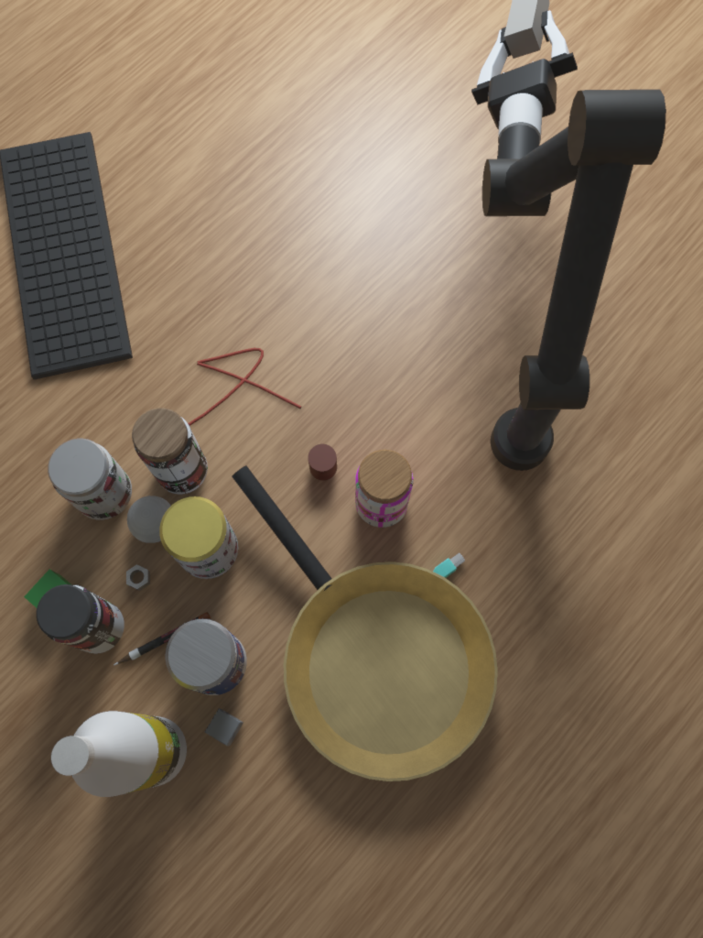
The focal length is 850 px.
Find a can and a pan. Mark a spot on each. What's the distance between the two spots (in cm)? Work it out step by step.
Can: pixel (199, 537), depth ≈ 93.7 cm
Pan: pixel (383, 661), depth ≈ 100.0 cm
Offset across the image ≈ 25.3 cm
Depth offset = 100.0 − 93.7 = 6.3 cm
Straight-line distance = √(offset across the image² + depth offset²) = √(25.3² + 6.3²) = 26.1 cm
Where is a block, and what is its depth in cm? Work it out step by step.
Location: (524, 27)
Edge pixels: (507, 24), (542, 31)
Size in the image = √((542 − 507)² + (31 − 24)²) = 36 px
Physical size ≈ 4.2 cm
Distance from the camera = focal length × physical size / size in the image = 850 × 4.2 / 36 = 99.2 cm
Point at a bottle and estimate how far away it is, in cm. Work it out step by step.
Location: (121, 753)
Edge pixels: (109, 710), (128, 793)
Size in the image = √((128 − 109)² + (793 − 710)²) = 85 px
Physical size ≈ 7.6 cm
Distance from the camera = focal length × physical size / size in the image = 850 × 7.6 / 85 = 76.0 cm
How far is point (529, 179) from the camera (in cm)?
80.1
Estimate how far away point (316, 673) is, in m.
0.996
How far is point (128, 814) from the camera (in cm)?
95.4
